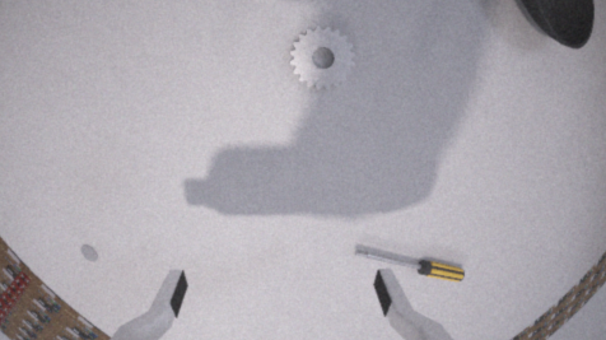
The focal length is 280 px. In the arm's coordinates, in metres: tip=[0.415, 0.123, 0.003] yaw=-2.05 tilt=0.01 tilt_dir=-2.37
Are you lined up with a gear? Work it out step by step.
Gear: at (332, 46)
Where the gripper would land: (279, 209)
Gap right in the image ~ 0.031 m
Gap up in the image ~ 0.111 m
Image right, in the arm's axes = (cos(yaw), sin(yaw)) = (cos(-2.05), sin(-2.05)) = (-0.461, -0.887)
Image up, in the arm's axes = (-sin(yaw), cos(yaw)) = (0.887, -0.461)
Move = gap right * image right + gap up * image up = 0.031 * (-0.461, -0.887) + 0.111 * (0.887, -0.461) = (0.084, -0.079) m
Goal = tip + move = (0.415, 0.123) + (0.084, -0.079) = (0.499, 0.044) m
Length of the move = sqrt(0.084**2 + (-0.079)**2) = 0.115 m
Lined up (within 0.02 m)? 0.115 >= 0.02, so no
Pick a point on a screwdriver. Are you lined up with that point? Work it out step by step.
Screwdriver: at (422, 267)
Where the gripper would land: (279, 209)
Gap right in the image ~ 0.125 m
Gap up in the image ~ -0.056 m
Image right, in the arm's axes = (cos(yaw), sin(yaw)) = (cos(-2.05), sin(-2.05)) = (-0.461, -0.887)
Image up, in the arm's axes = (-sin(yaw), cos(yaw)) = (0.887, -0.461)
Move = gap right * image right + gap up * image up = 0.125 * (-0.461, -0.887) + (-0.056) * (0.887, -0.461) = (-0.107, -0.085) m
Goal = tip + move = (0.415, 0.123) + (-0.107, -0.085) = (0.308, 0.038) m
Length of the move = sqrt((-0.107)**2 + (-0.085)**2) = 0.137 m
Lined up (within 0.02 m)? 0.137 >= 0.02, so no
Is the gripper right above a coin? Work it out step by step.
Coin: at (89, 252)
Where the gripper would land: (279, 209)
Gap right in the image ~ -0.183 m
Gap up in the image ~ -0.047 m
Image right, in the arm's axes = (cos(yaw), sin(yaw)) = (cos(-2.05), sin(-2.05)) = (-0.461, -0.887)
Image up, in the arm's axes = (-sin(yaw), cos(yaw)) = (0.887, -0.461)
Move = gap right * image right + gap up * image up = -0.183 * (-0.461, -0.887) + (-0.047) * (0.887, -0.461) = (0.043, 0.184) m
Goal = tip + move = (0.415, 0.123) + (0.043, 0.184) = (0.458, 0.307) m
Length of the move = sqrt(0.043**2 + 0.184**2) = 0.189 m
Lined up (within 0.02 m)? 0.189 >= 0.02, so no
